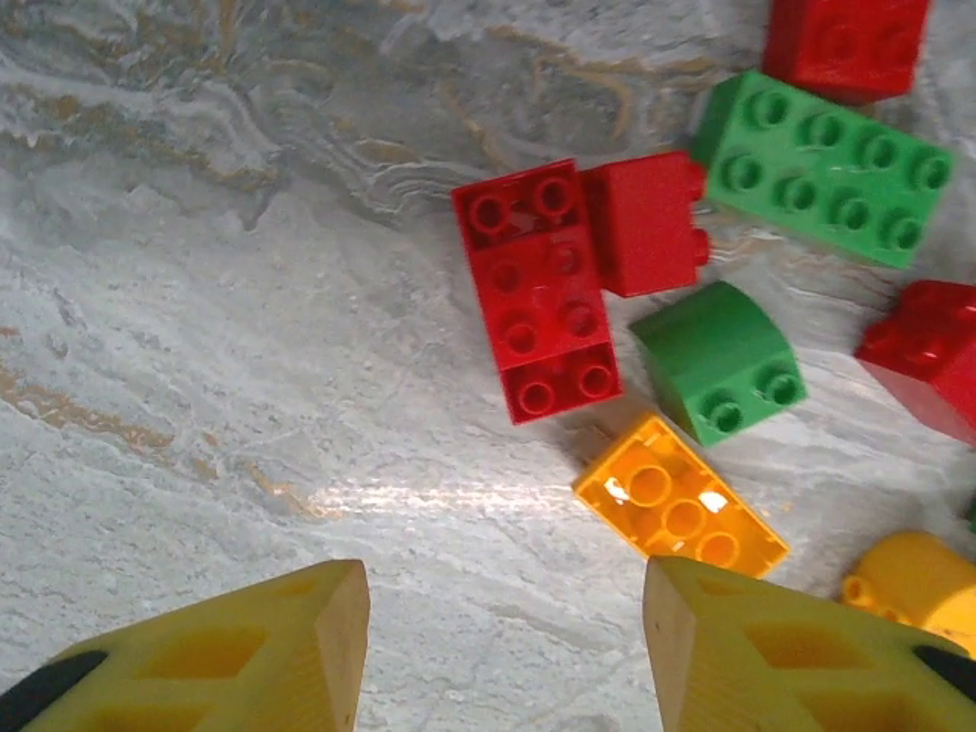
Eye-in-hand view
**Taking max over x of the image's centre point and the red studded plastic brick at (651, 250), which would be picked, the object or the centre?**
the object

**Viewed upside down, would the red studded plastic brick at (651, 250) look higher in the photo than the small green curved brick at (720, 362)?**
no

